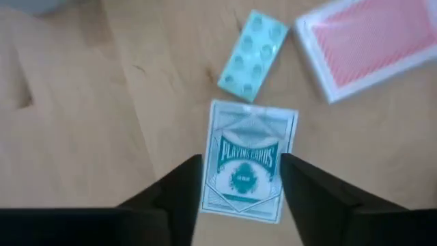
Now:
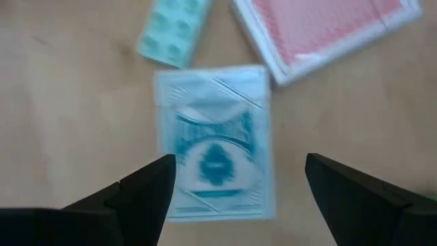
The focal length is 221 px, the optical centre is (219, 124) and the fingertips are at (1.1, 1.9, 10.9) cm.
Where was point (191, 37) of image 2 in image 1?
[262, 78]
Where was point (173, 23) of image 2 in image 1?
[249, 65]
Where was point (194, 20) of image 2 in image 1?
[268, 65]
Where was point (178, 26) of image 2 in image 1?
[253, 69]
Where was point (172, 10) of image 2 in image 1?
[248, 54]
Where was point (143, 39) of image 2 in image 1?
[224, 76]
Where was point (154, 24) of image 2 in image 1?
[234, 64]
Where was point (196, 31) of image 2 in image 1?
[267, 72]
